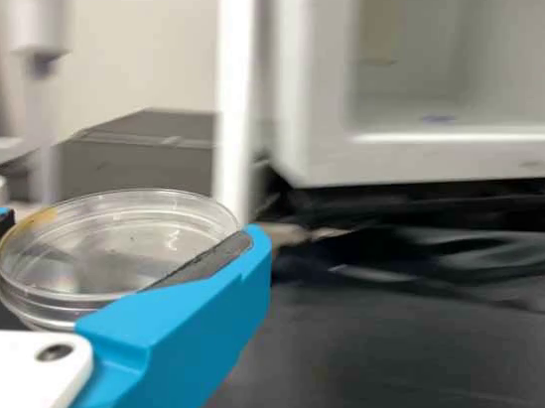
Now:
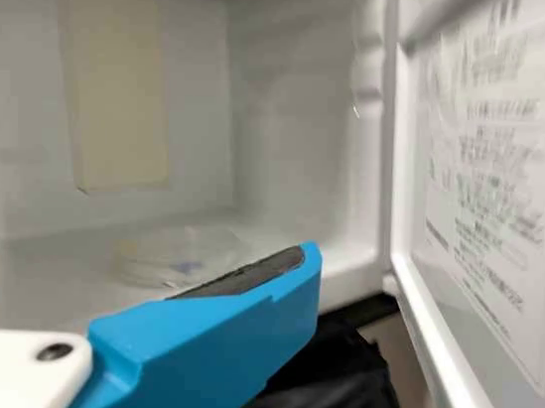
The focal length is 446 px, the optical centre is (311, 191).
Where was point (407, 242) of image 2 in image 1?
out of view
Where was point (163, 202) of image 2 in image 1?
[388, 78]
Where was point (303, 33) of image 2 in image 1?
out of view
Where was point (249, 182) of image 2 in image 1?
[472, 67]
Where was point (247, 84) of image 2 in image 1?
out of view
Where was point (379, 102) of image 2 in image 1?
out of view
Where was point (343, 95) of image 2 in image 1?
out of view
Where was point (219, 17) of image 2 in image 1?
out of view
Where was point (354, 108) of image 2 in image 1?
out of view
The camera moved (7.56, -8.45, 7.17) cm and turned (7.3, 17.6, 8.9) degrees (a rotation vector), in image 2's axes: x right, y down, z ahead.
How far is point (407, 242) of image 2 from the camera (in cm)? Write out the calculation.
In image 1: out of view, so can't triangulate
Estimated depth ~ 35.0 cm
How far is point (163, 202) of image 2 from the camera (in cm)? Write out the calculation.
In image 1: (388, 78)
Lens distortion: small
Corrected for the turn = (388, 78) rotated by (-7.3, -17.6, -8.9) degrees = (236, 137)
Disparity in x = 236 - 163 = 73 px
Pixels from centre = 236 - 311 = -75 px
Depth = (focal length * move right - pixels from centre * move ahead) / disparity = (446 * 7.56 - (-75) * 7.17) / 73 = (3371.76 - (-537.75)) / 73 = 3909.51 / 73 = 53.6 cm
